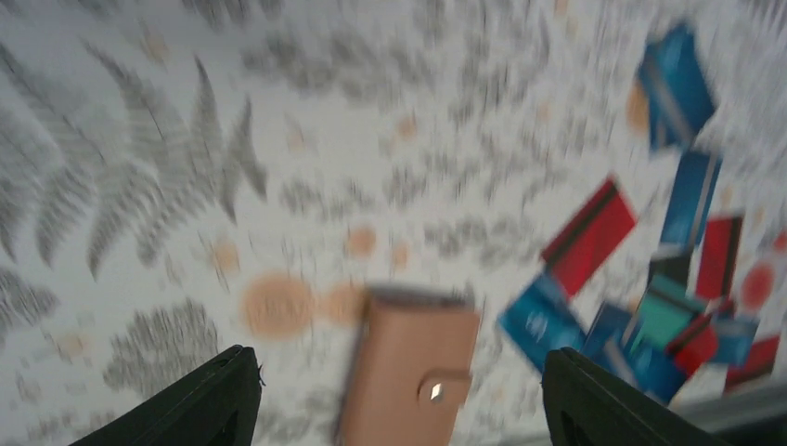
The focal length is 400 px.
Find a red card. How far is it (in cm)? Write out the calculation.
Pixel: (599, 227)
Opposite edges: (554, 277), (624, 199)
Span in the image = √((624 − 554)² + (277 − 199)²) = 105 px
Physical span ≈ 8.2 cm
Depth = focal length × physical span ÷ span in the image = 400 × 8.2 ÷ 105 = 31.2 cm
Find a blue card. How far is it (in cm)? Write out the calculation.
Pixel: (681, 232)
Opposite edges: (679, 247), (702, 152)
Span in the image = √((702 − 679)² + (247 − 152)²) = 98 px
Physical span ≈ 8.1 cm
Depth = focal length × physical span ÷ span in the image = 400 × 8.1 ÷ 98 = 33.1 cm
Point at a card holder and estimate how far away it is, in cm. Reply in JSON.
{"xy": [411, 371], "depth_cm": 24.4}
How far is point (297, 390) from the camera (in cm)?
23.7
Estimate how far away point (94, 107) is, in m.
0.174
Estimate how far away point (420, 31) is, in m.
0.221
